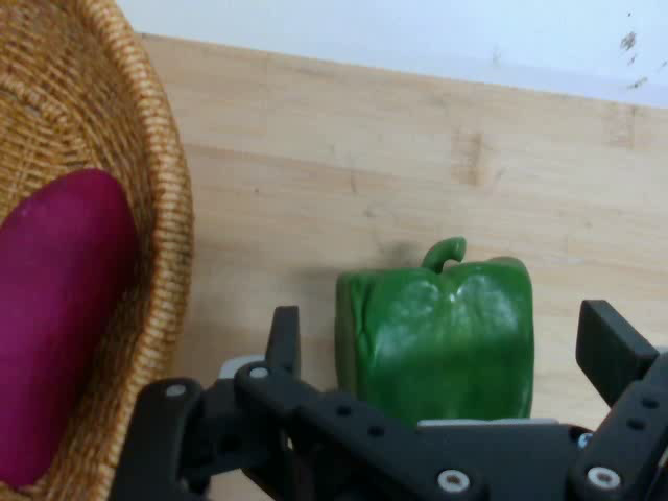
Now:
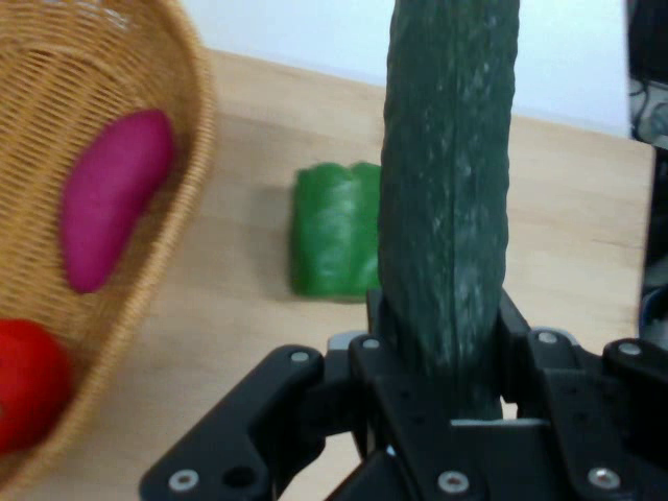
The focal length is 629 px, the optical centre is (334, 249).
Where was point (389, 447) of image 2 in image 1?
on the gripper
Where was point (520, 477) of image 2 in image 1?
on the gripper
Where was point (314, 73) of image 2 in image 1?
[358, 67]
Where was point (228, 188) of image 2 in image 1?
[231, 274]
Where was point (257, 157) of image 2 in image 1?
[275, 217]
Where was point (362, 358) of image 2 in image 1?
on the gripper
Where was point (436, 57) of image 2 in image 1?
out of view
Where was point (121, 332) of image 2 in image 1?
out of view
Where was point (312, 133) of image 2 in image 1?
[361, 170]
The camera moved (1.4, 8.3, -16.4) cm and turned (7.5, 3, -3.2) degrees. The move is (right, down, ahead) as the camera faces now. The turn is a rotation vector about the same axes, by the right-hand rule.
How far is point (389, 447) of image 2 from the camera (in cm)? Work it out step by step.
In image 1: it moves with the camera, so can't triangulate
Estimated depth ~ 11.0 cm
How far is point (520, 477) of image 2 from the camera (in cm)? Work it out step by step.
In image 1: it moves with the camera, so can't triangulate
Estimated depth ~ 10.3 cm
